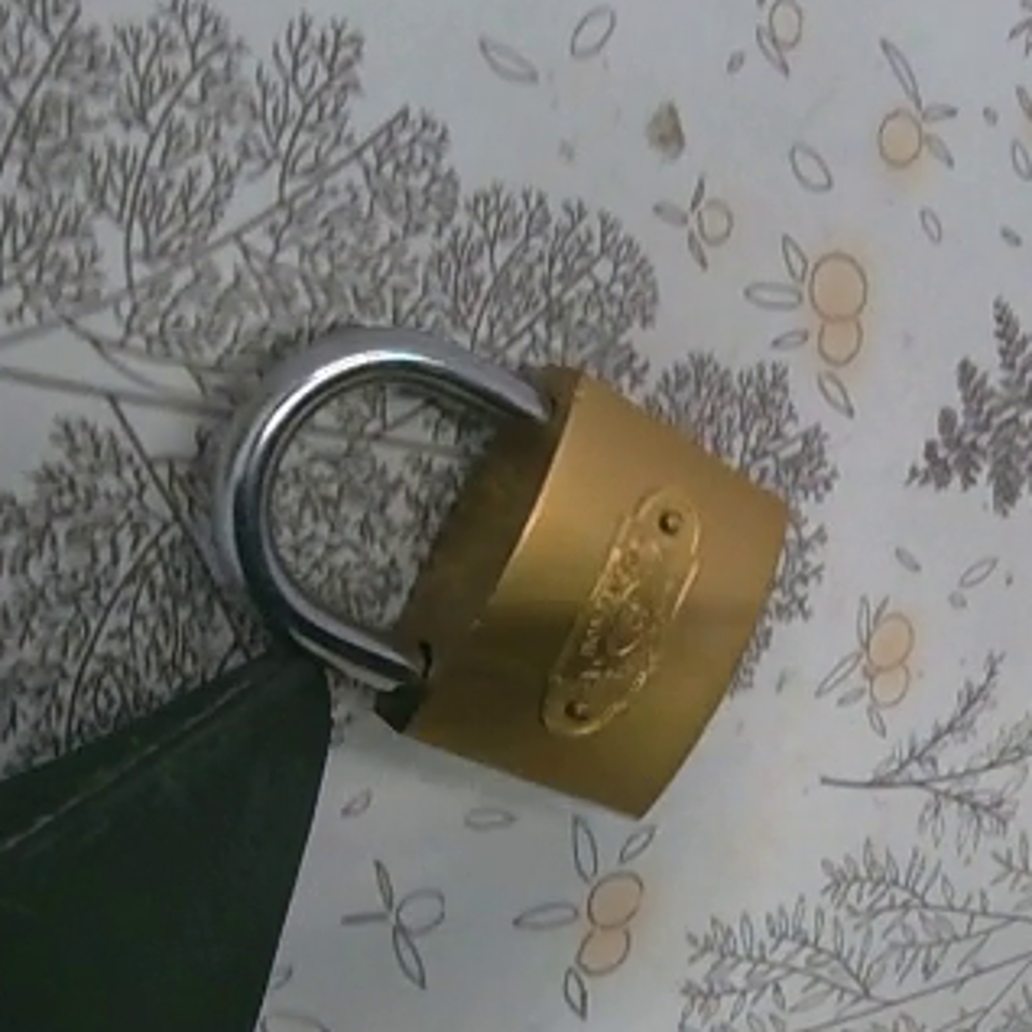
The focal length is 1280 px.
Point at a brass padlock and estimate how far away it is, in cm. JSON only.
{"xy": [589, 595], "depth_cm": 15.1}
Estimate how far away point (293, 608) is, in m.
0.142
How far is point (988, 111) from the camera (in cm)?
19.6
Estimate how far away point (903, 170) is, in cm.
18.9
